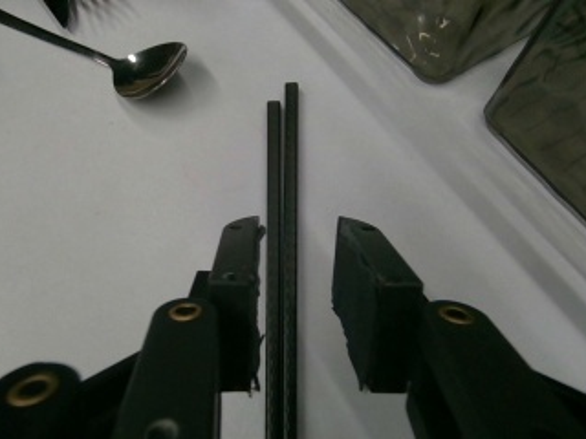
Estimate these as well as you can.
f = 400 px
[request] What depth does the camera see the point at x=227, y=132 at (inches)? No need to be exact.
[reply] 7 inches
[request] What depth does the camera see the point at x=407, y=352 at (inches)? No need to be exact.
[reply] 3 inches
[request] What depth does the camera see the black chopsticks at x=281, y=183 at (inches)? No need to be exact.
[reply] 7 inches
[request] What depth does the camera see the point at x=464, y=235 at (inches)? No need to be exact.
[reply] 6 inches
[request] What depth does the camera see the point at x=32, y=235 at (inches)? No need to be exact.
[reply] 6 inches
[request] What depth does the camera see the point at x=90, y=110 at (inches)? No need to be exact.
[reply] 7 inches
